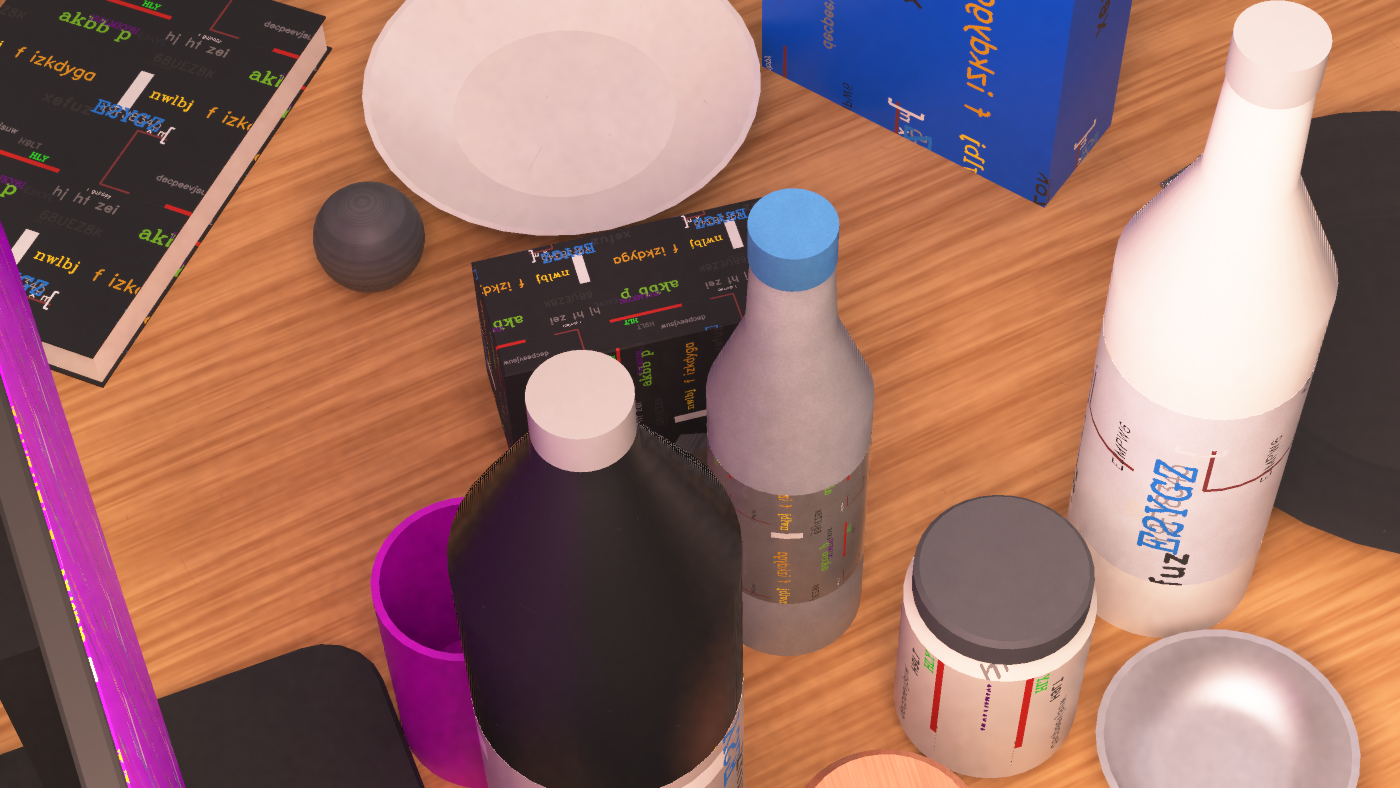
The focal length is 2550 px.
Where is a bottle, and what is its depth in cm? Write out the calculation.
Pixel: (1209, 346)
Edge pixels: (1107, 296), (1322, 339)
Size in the image = √((1322 − 1107)² + (339 − 296)²) = 219 px
Real size ≈ 7.4 cm
Distance = focal length × real size ÷ size in the image = 2550 × 7.4 ÷ 219 = 86.2 cm
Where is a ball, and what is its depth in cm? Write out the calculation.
Pixel: (368, 237)
Edge pixels: (313, 237), (424, 237)
Size in the image = 424 − 313 = 111 px
Real size ≈ 4.7 cm
Distance = focal length × real size ÷ size in the image = 2550 × 4.7 ÷ 111 = 108.0 cm
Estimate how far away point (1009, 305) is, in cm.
110.0
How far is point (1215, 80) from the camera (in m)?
1.174
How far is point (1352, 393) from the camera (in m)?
1.065
